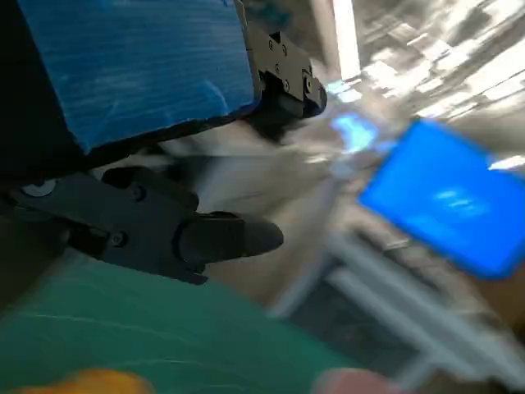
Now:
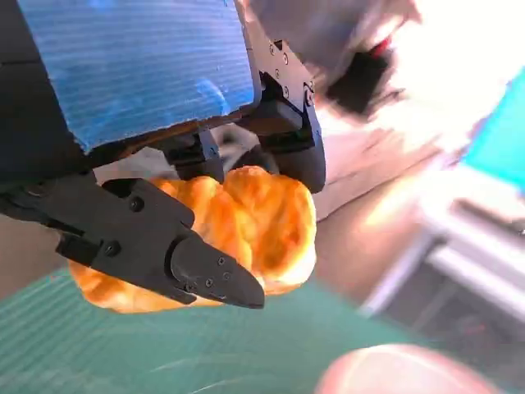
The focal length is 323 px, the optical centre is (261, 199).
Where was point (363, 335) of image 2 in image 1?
[305, 353]
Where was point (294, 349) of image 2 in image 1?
[259, 371]
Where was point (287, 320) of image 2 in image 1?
[249, 344]
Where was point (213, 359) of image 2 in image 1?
[199, 388]
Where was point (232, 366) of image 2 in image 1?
out of view
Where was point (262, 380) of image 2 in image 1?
out of view
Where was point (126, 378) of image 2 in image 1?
out of view
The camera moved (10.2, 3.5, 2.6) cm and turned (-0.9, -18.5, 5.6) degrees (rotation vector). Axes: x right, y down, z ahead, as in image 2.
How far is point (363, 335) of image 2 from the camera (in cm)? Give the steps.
Same point in image 1: (305, 353)
Lens distortion: small
Without the rotation = (305, 353) rotated by (0.9, 18.5, -5.6) degrees = (436, 353)
Shift in x = 436 - 363 = 73 px
Pixels from centre = 436 - 261 = 175 px
Depth = (focal length * move right - pixels from centre * move ahead) / shift = (323 * 10.2 - 175 * 2.6) / 73 = (3294.6 - 455) / 73 = 2839.6 / 73 = 38.9 cm
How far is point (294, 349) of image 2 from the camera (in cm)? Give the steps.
Same point in image 1: (259, 371)
Lens distortion: small
Without the rotation = (259, 371) rotated by (0.9, 18.5, -5.6) degrees = (384, 369)
Shift in x = 384 - 294 = 90 px
Pixels from centre = 384 - 261 = 123 px
Depth = (focal length * move right - pixels from centre * move ahead) / shift = (323 * 10.2 - 123 * 2.6) / 90 = (3294.6 - 319.8) / 90 = 2974.8 / 90 = 33.1 cm
